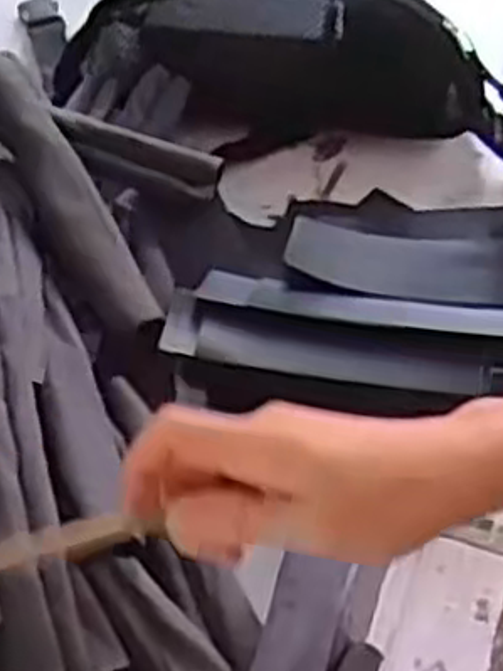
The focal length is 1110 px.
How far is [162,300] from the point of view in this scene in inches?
24.09

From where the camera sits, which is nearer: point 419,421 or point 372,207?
point 419,421

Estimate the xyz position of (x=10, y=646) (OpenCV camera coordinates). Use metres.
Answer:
(-0.102, 0.131, 0.457)

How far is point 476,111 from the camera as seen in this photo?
2.417 ft

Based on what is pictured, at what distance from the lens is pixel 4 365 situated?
521 millimetres

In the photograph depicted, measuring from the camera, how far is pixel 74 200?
0.613 m

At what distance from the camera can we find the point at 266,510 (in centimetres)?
42.7

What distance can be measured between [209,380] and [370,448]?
0.183 m

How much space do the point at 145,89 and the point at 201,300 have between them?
7.50 inches

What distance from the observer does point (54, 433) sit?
0.529 meters

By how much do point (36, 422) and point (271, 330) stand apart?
0.145m

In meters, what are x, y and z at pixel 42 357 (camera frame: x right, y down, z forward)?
(-0.104, 0.011, 0.549)

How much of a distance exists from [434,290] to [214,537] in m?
0.257

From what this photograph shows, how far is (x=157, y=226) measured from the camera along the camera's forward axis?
0.646 meters

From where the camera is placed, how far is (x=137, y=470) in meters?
0.432

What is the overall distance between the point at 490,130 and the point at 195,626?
0.406 metres

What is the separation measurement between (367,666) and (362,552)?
0.109 metres

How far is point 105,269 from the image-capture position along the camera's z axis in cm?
60.8

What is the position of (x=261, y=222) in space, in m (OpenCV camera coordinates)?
(0.006, -0.073, 0.724)

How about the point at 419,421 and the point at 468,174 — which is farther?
the point at 468,174
